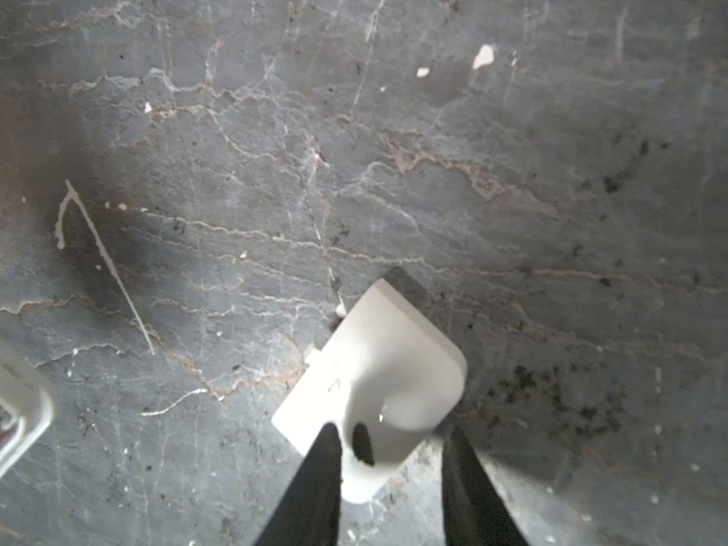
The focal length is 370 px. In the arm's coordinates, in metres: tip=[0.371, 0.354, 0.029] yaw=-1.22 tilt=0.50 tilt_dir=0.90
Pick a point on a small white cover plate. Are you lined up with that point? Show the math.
Small white cover plate: pixel (389, 352)
Going straight down, the gripper lands at: (391, 433)
Gap right in the image ≈ -0.001 m
Gap up in the image ≈ 0.021 m
Image right, in the arm's axes = (cos(yaw), sin(yaw)) = (cos(-1.22), sin(-1.22)) = (0.344, -0.939)
Image up, in the arm's axes = (-sin(yaw), cos(yaw)) = (0.939, 0.344)
Move = gap right × image right + gap up × image up = -0.001 × (0.344, -0.939) + 0.021 × (0.939, 0.344) = (0.019, 0.008) m
Target = tip + move = (0.371, 0.354) + (0.019, 0.008) = (0.390, 0.362) m
Length of the move = √(0.019² + 0.008²) = 0.021 m
Lined up (within 0.02 m)? 0.021 ≥ 0.02, so no
